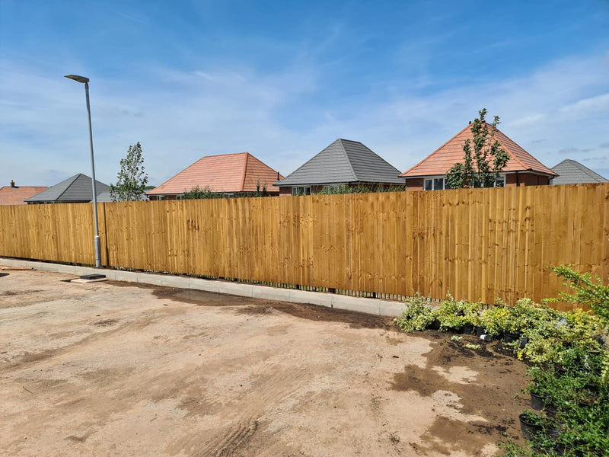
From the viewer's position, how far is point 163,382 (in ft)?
17.1

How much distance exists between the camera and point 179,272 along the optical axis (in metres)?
12.0

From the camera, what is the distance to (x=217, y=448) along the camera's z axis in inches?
148

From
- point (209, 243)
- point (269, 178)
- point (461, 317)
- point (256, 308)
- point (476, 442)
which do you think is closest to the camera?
point (476, 442)

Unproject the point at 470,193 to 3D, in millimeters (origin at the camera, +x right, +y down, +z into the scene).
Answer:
(3141, -671, 7434)

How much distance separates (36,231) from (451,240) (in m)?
16.8

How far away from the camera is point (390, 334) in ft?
22.9

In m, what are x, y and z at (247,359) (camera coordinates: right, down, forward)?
(-0.87, 1.99, 5.95)

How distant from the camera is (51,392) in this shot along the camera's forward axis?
5.01 m

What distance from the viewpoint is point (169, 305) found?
31.6ft

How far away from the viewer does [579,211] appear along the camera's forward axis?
21.4ft

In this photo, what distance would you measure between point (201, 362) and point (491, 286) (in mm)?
5296

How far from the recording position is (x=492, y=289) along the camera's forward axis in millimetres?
7277

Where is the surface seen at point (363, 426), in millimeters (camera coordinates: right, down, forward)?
(614, 2064, 4078)

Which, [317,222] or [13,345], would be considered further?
[317,222]

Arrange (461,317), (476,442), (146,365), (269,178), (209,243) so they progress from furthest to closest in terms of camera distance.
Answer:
1. (269,178)
2. (209,243)
3. (461,317)
4. (146,365)
5. (476,442)

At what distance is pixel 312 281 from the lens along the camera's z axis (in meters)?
9.41

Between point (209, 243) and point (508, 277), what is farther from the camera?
point (209, 243)

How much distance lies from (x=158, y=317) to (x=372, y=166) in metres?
26.2

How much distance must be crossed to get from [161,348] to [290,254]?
3997mm

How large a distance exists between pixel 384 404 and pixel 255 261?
6318 millimetres

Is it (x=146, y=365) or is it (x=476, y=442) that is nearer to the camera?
(x=476, y=442)

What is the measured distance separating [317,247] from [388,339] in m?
3.15
